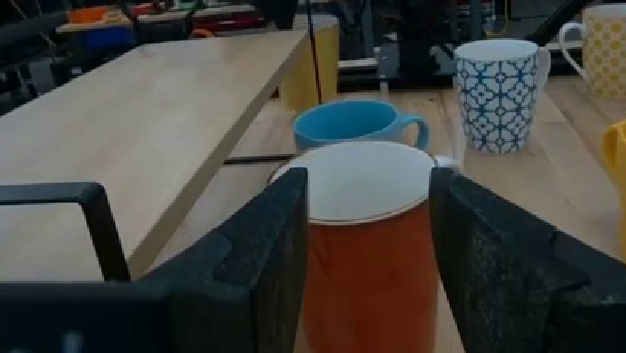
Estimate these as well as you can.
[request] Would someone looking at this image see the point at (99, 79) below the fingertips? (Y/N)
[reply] N.
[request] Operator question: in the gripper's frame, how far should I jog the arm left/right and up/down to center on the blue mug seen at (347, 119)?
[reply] Go 0.2 cm right and 10.4 cm down.
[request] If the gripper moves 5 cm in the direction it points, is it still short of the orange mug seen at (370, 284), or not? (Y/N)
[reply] Y
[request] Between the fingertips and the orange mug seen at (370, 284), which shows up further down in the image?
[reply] The orange mug seen at (370, 284) is further down in the image.
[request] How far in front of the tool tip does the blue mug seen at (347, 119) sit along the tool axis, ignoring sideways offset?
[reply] Around 31.3 cm to go.
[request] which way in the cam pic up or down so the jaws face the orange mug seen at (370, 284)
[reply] It's down.
